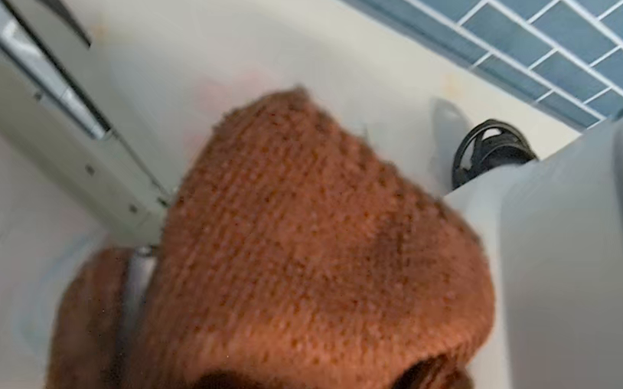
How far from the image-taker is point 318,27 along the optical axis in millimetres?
426

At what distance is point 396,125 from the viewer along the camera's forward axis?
1.427 ft

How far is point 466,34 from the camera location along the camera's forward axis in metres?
0.56

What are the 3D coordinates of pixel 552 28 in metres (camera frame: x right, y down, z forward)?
(0.254, -0.158, 0.558)

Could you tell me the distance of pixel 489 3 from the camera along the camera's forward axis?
523mm

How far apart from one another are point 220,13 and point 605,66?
47.4cm

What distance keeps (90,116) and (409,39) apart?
32.3cm

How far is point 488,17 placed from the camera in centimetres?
54.1

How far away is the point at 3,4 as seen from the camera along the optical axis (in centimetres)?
25.5

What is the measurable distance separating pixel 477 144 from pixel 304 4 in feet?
0.57

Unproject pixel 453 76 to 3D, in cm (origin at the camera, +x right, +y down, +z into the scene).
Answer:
(14.1, -10.4, 52.2)

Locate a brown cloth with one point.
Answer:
(302, 283)

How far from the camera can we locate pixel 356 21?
0.46 m

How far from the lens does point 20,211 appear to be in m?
0.24
